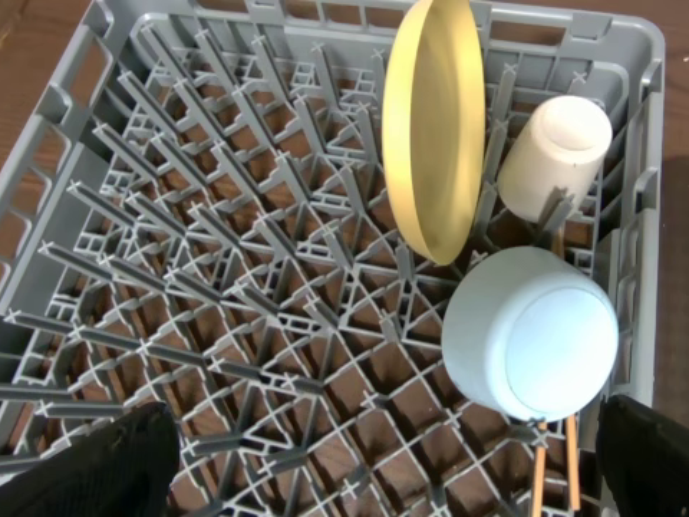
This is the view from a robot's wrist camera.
How far is it from the fingertips to the yellow plate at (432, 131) in inches? Number only.
Answer: 12
